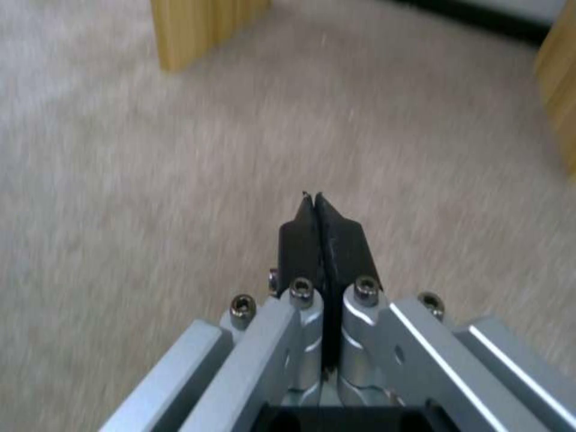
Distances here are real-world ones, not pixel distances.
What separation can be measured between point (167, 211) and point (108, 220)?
0.059 meters

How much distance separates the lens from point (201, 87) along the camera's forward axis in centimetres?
48.4

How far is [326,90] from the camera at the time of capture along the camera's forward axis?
52.8 cm

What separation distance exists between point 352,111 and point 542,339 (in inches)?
13.42

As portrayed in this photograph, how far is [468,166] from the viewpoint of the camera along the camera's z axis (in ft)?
1.463

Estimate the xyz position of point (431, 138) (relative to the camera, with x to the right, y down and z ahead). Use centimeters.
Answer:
(23.8, -9.4, 47.8)

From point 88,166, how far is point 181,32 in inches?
9.53

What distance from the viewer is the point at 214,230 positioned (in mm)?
320

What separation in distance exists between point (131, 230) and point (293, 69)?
37.9 centimetres

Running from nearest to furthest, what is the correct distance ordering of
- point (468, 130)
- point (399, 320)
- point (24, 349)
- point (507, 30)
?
point (399, 320), point (24, 349), point (468, 130), point (507, 30)

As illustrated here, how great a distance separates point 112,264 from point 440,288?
13.33 inches

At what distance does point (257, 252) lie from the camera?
31.0 cm

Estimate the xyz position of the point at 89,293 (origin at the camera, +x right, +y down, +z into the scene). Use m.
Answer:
(-0.185, 0.055, 0.270)

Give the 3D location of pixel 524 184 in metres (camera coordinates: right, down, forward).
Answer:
(0.359, -0.034, 0.436)

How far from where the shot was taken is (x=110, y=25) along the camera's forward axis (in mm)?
579

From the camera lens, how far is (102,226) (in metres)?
0.306

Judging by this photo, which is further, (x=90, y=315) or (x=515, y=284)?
(x=515, y=284)

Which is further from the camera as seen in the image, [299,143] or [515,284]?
[299,143]

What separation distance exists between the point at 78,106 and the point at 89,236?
8.07 inches

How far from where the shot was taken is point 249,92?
0.495 metres

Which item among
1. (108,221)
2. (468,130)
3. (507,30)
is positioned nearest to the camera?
(108,221)

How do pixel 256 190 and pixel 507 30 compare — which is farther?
pixel 507 30

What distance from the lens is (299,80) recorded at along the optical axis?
53.7 centimetres
